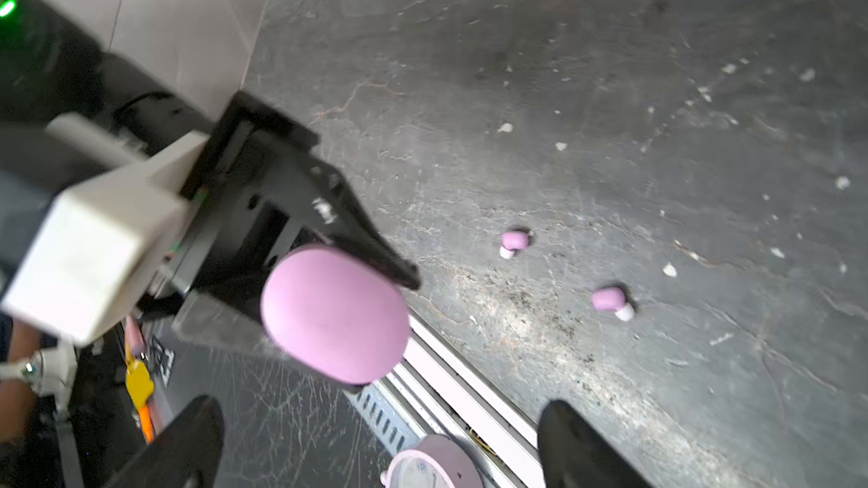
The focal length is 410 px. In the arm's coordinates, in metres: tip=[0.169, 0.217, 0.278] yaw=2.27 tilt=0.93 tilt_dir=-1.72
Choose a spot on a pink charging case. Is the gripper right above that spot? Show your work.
Pink charging case: at (335, 314)
Spot straight below the gripper: (619, 312)
Gap right in the image ≈ -0.048 m
Gap up in the image ≈ 0.014 m
Image right, in the arm's axes = (cos(yaw), sin(yaw)) = (cos(2.27), sin(2.27)) = (-0.644, 0.765)
Image up, in the arm's axes = (-sin(yaw), cos(yaw)) = (-0.765, -0.644)
Move = gap right × image right + gap up × image up = -0.048 × (-0.644, 0.765) + 0.014 × (-0.765, -0.644) = (0.020, -0.046) m
Goal = tip + move = (0.169, 0.217) + (0.020, -0.046) = (0.189, 0.171) m
Distance to move = √(0.020² + (-0.046)²) = 0.050 m
Lined up (within 0.02 m)? 0.050 ≥ 0.02, so no
